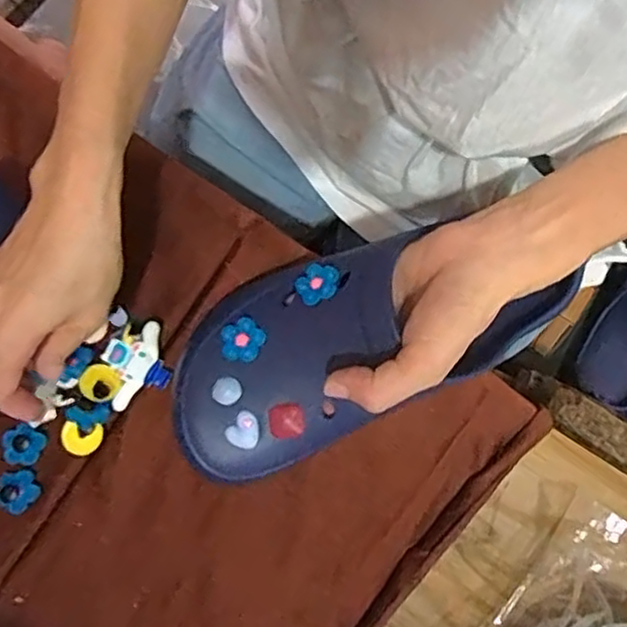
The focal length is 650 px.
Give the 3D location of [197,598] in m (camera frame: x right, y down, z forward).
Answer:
(-0.070, 0.173, 0.424)

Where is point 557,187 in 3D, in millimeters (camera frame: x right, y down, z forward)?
(130, -67, 333)

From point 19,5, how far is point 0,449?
79.9cm

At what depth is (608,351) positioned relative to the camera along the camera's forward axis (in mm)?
667

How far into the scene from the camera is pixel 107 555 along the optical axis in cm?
43.0

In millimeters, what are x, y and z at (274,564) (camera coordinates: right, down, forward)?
(-22, 154, 423)

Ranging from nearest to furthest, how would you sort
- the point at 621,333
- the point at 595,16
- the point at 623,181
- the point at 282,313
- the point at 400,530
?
the point at 595,16
the point at 623,181
the point at 282,313
the point at 400,530
the point at 621,333

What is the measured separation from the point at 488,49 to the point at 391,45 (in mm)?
98

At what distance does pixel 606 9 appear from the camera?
22.4cm

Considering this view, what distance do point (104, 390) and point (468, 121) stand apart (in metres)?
0.274

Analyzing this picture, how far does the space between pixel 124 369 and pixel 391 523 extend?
0.195 meters

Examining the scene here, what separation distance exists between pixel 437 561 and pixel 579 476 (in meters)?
0.104

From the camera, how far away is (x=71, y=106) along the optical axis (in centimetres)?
35.0

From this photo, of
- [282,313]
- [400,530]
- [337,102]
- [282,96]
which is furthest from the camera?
[282,96]

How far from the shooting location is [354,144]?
47.9cm

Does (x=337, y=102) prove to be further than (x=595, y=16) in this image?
Yes

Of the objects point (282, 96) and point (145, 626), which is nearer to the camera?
point (145, 626)

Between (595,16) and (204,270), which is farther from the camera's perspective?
(204,270)

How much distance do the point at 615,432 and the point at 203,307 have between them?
29.8 cm

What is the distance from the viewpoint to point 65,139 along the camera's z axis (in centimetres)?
34.3

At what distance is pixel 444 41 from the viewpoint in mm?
299

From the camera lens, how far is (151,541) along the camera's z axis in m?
0.428

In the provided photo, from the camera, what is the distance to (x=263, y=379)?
36.9 cm
